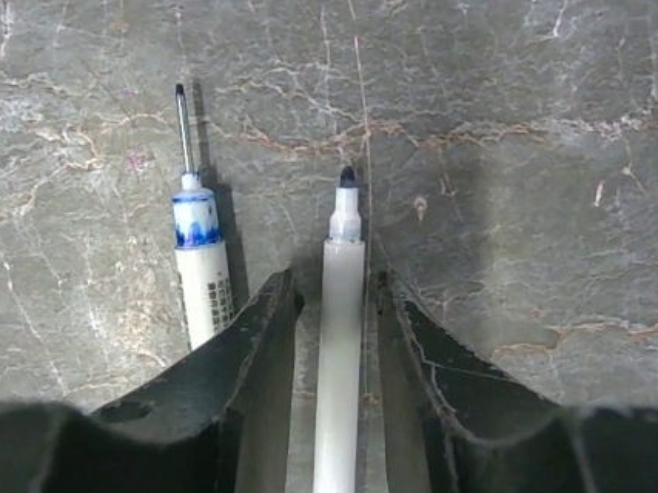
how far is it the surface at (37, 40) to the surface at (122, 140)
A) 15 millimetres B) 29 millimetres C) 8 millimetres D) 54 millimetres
B)
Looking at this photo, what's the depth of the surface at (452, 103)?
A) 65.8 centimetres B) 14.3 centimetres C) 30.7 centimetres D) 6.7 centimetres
B)
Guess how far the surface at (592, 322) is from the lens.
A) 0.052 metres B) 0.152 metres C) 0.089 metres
B)
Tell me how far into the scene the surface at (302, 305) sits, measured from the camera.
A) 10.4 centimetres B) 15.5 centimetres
B)
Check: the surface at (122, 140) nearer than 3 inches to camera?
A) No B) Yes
A)
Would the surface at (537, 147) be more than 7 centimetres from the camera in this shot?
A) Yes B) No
A)
